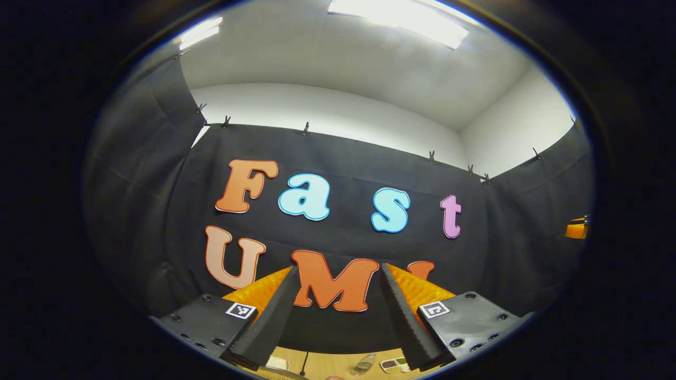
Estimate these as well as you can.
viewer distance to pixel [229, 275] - 55.9 cm
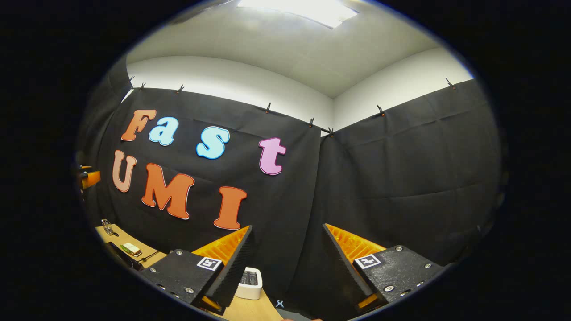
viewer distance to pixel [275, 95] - 177.9 cm
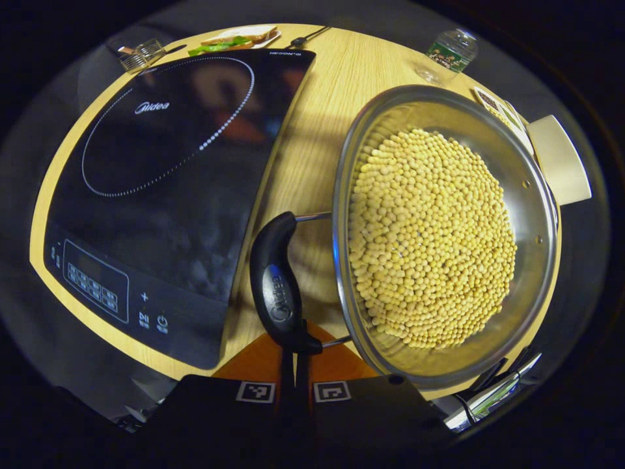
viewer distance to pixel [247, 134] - 11.9 cm
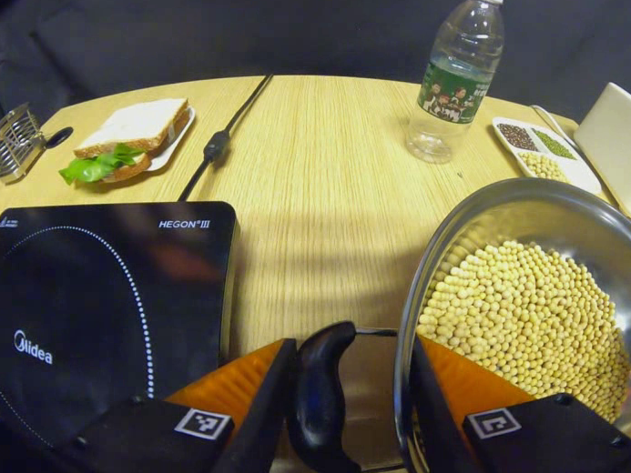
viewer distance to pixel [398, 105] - 31.1 cm
